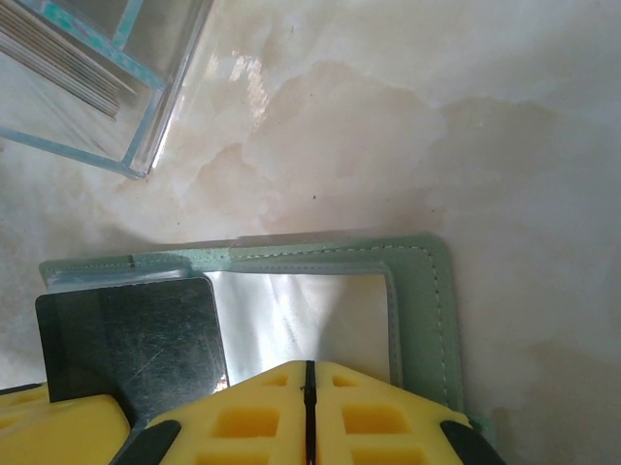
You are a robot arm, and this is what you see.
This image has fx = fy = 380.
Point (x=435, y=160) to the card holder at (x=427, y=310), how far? Just about 1.3 inches.
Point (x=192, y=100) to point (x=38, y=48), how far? Just about 1.4 inches.
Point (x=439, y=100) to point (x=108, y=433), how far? Just about 5.0 inches.
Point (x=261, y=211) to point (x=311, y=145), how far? Just about 0.9 inches.
